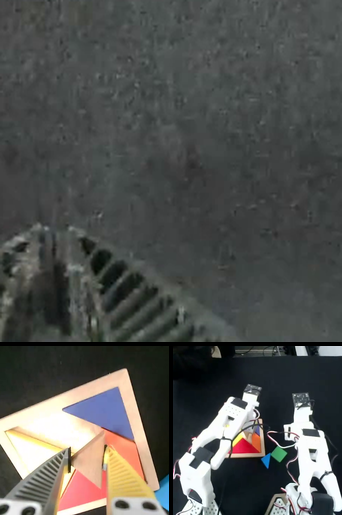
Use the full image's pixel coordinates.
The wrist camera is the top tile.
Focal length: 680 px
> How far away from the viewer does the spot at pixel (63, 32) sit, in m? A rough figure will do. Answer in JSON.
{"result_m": 0.16}
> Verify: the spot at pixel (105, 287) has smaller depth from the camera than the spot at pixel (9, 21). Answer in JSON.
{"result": true}
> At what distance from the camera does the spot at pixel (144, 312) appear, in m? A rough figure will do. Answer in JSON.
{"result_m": 0.11}
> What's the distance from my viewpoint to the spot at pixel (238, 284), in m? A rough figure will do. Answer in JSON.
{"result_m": 0.17}
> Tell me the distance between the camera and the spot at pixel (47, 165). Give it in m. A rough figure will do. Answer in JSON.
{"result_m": 0.16}
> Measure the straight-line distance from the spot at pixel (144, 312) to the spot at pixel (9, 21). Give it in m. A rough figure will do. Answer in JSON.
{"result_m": 0.09}
